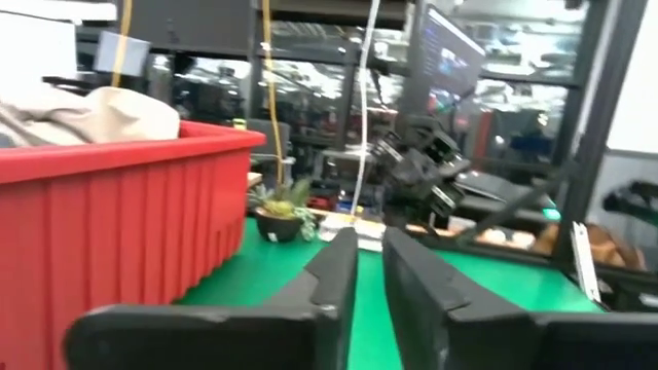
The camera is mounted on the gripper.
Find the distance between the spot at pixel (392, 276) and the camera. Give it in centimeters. approx. 9.3 centimeters
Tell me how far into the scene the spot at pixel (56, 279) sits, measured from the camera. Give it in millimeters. approx. 246 millimeters
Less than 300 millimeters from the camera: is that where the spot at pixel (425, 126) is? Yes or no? no
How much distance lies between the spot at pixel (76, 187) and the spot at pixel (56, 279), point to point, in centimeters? approx. 7.0 centimeters
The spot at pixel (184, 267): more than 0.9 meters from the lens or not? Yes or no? no
